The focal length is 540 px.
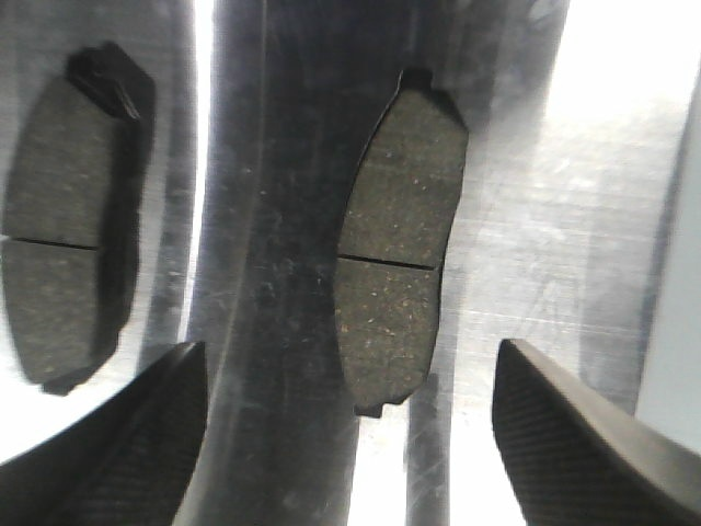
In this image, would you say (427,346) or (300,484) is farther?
(300,484)

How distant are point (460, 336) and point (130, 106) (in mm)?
130

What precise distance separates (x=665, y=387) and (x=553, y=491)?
0.372 ft

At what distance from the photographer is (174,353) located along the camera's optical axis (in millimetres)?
109

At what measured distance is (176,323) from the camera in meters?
0.19

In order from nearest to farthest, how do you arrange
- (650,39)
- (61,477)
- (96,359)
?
(61,477) < (650,39) < (96,359)

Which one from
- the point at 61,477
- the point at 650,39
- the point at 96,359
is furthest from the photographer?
the point at 96,359

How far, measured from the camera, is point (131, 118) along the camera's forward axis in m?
0.17

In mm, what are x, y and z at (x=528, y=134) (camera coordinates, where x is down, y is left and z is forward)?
(-35, -56, 172)

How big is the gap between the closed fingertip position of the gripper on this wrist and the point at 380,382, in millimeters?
57

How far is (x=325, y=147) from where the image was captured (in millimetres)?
180

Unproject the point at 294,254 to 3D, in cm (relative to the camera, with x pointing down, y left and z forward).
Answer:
(0.3, 2.0, 18.7)

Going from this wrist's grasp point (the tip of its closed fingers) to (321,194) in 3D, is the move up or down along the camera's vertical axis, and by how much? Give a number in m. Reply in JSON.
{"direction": "up", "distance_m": 0.047}

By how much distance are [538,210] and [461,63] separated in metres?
0.05

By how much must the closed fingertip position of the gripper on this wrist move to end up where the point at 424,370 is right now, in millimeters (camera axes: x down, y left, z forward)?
(10, -23, 54)

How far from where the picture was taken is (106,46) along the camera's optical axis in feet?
0.59

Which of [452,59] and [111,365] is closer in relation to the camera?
[452,59]

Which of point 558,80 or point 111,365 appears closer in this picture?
point 558,80

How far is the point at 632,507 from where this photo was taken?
7.0 centimetres

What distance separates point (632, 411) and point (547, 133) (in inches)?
3.78

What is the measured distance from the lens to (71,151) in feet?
0.58

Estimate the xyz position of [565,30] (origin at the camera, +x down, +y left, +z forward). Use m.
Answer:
(-0.066, -0.065, 0.167)

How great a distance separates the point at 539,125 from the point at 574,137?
12 mm

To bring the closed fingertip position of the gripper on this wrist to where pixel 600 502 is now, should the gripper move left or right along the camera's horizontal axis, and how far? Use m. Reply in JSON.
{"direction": "right", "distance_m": 0.035}

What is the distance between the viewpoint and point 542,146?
0.17m

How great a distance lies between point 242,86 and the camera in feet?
0.59

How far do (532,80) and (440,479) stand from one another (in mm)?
137
